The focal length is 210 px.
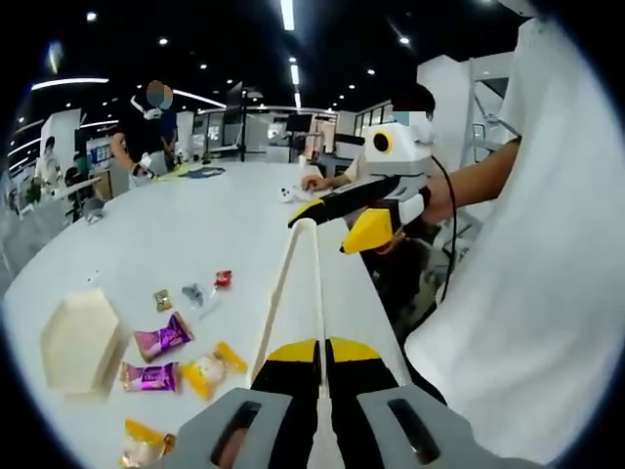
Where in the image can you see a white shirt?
(527, 274)

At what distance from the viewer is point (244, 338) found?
0.771 ft

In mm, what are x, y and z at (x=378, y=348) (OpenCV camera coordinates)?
(81, 142, 241)

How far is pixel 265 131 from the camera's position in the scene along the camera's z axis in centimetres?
501.7

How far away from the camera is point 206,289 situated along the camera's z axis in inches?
11.86

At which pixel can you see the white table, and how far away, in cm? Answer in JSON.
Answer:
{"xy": [195, 225], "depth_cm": 49.9}

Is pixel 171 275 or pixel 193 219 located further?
pixel 193 219

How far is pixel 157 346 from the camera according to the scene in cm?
17.2

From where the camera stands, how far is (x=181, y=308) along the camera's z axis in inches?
9.99

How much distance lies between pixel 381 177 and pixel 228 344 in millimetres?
284

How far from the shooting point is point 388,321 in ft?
0.94

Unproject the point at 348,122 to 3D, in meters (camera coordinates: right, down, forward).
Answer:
(0.853, -3.305, 5.008)

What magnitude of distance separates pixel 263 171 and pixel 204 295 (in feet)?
3.83

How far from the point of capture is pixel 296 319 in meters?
0.28

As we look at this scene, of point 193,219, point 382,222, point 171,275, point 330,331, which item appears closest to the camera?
point 382,222

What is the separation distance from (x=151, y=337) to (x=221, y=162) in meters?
1.79

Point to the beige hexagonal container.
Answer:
(78, 342)

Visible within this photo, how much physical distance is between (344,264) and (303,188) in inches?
22.59

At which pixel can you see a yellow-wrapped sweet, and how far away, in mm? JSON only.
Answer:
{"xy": [211, 369], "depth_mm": 169}

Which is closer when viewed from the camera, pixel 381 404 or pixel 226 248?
pixel 381 404

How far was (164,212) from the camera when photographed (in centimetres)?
56.2
